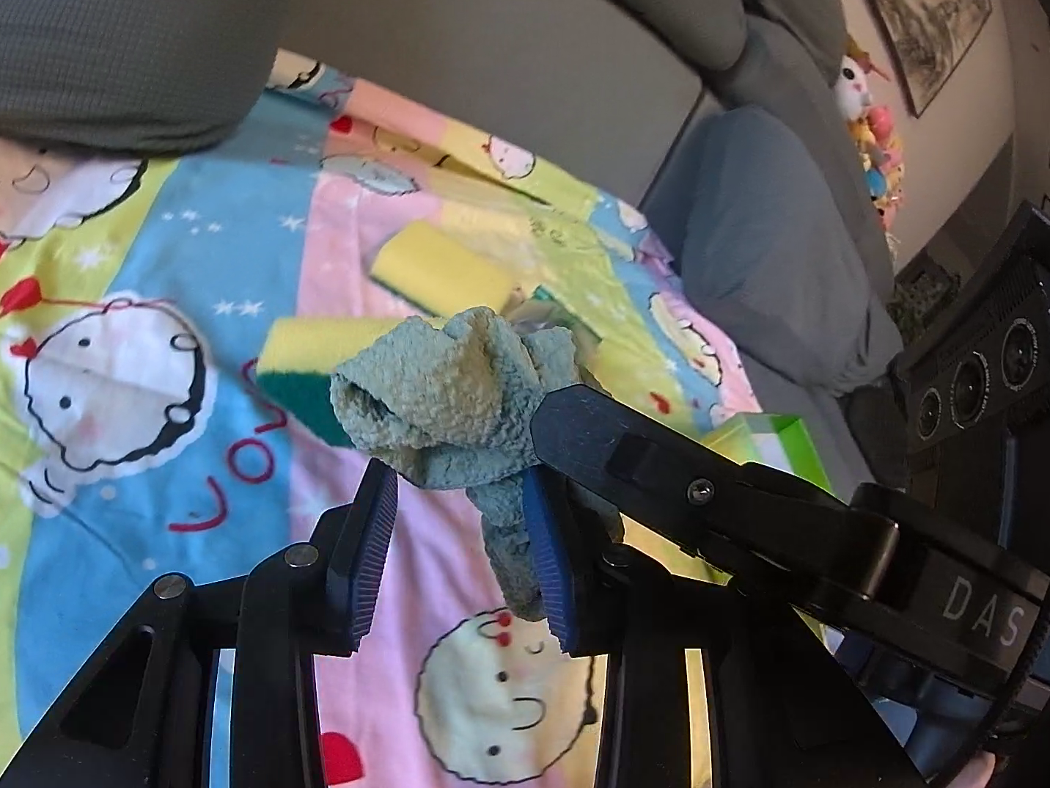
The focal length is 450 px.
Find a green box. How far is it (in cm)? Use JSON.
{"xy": [774, 440], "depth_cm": 40.2}
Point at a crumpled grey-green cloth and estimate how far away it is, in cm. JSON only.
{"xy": [444, 396], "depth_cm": 9.7}
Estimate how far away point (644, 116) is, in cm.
56.9
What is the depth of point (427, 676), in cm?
15.8
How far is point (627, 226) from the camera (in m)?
0.644
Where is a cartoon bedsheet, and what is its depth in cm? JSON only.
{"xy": [122, 264], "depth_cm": 21.2}
